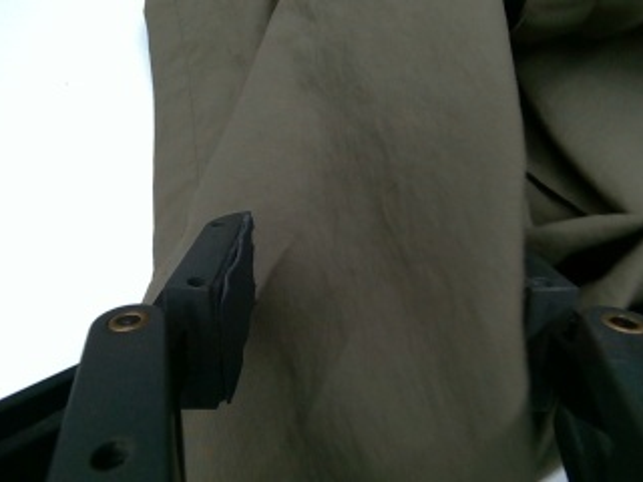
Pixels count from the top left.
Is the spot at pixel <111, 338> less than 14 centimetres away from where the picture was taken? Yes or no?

yes

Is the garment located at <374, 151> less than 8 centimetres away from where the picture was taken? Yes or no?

no

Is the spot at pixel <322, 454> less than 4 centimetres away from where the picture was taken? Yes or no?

no

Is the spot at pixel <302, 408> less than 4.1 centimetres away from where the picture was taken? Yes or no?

no

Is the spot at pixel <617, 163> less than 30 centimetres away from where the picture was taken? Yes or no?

yes

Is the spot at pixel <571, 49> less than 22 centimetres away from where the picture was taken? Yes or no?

yes

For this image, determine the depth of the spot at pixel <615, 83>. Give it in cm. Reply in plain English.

As far as I can tell, the spot at pixel <615, 83> is 16.2 centimetres from the camera.

